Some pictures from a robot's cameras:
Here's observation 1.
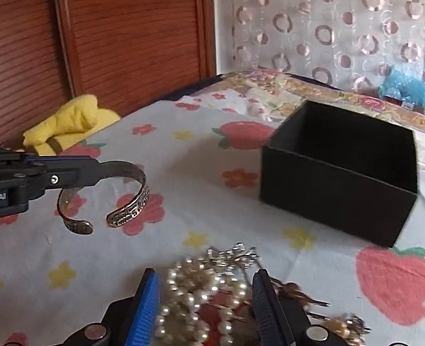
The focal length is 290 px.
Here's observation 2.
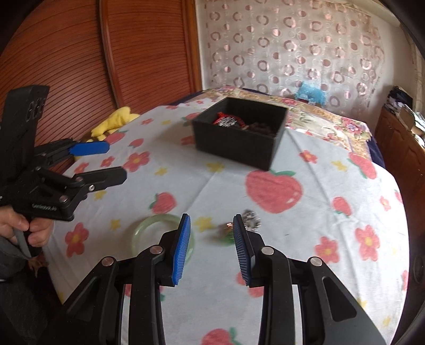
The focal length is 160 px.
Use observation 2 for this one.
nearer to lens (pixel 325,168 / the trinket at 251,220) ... The trinket at 251,220.
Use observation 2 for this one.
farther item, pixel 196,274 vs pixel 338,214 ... Pixel 338,214.
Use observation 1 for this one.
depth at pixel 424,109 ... 1429 mm.
